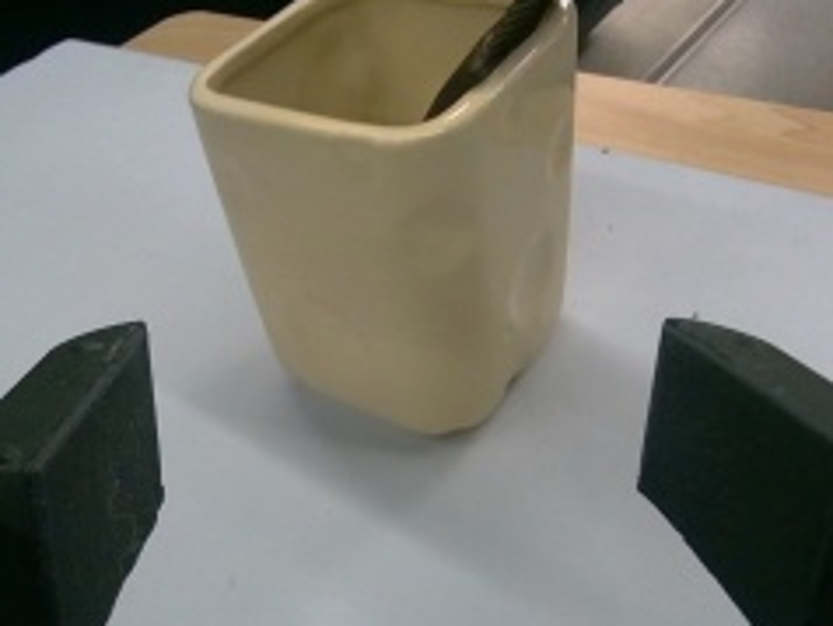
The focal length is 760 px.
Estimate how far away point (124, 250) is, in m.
0.350
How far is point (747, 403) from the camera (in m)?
0.085
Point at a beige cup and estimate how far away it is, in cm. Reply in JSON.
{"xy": [397, 208], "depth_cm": 17.6}
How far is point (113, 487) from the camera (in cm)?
8.9
